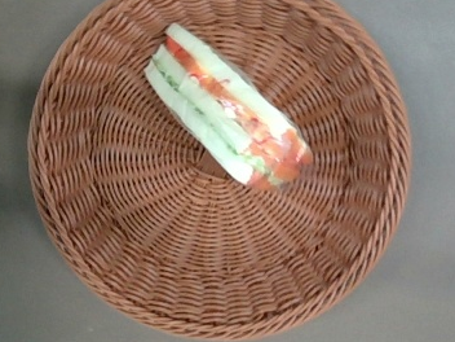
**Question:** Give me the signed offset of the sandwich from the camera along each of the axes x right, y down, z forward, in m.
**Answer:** (0.001, -0.033, 0.317)

